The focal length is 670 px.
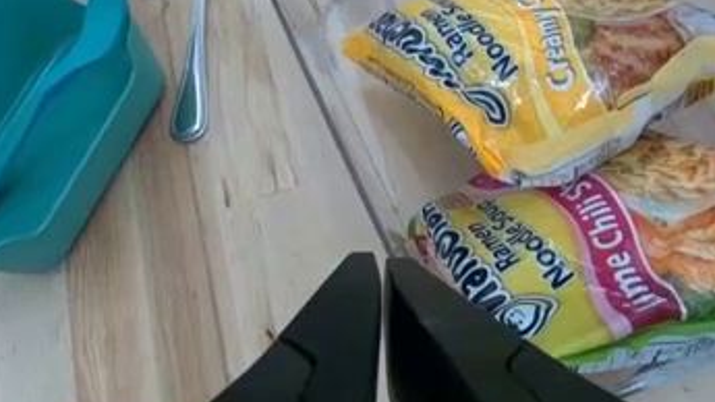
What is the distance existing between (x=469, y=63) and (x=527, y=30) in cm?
2.5

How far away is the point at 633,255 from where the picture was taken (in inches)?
8.16

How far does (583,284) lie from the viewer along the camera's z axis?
0.21 meters

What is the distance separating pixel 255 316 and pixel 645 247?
17.8 cm

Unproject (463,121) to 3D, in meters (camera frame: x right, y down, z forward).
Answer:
(0.037, -0.028, 0.237)

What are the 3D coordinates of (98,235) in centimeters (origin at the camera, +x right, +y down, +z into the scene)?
(-13.7, 1.8, 34.9)

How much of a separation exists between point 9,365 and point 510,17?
292 mm

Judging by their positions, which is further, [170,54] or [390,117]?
[170,54]

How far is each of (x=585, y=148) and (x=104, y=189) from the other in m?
0.25

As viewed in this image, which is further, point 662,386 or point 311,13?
point 311,13

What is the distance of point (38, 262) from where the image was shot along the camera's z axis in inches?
12.88

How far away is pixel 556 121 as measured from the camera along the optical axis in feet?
0.76

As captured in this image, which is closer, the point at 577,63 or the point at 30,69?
the point at 577,63

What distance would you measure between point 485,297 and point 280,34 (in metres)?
0.21

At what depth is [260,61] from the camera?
0.36 m

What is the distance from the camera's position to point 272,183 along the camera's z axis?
339mm

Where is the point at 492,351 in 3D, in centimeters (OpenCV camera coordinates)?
(1.4, 1.6, 7.2)

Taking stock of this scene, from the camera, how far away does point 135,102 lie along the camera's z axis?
1.126 feet

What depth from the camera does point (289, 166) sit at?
34.0 centimetres

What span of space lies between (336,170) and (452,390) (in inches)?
10.56

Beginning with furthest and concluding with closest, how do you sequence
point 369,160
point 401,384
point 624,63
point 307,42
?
point 307,42 > point 369,160 > point 624,63 > point 401,384

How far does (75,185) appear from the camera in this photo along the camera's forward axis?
0.32m

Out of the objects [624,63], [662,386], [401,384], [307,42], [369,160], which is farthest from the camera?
[307,42]
